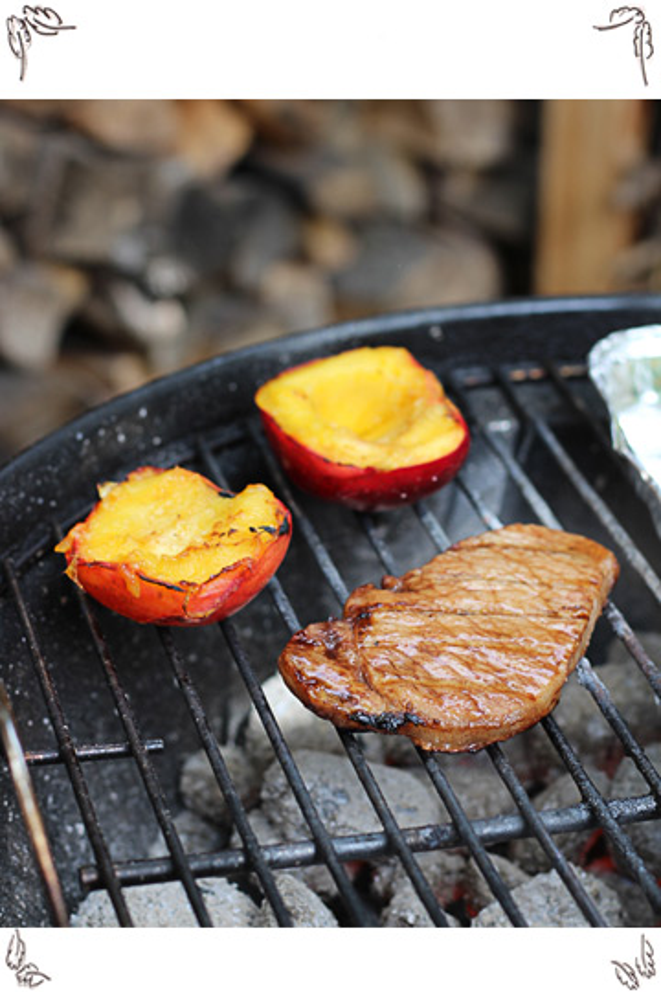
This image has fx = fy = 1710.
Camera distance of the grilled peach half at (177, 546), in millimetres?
Looks like 535 millimetres.
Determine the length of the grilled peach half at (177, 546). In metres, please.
Probably 0.072 metres.
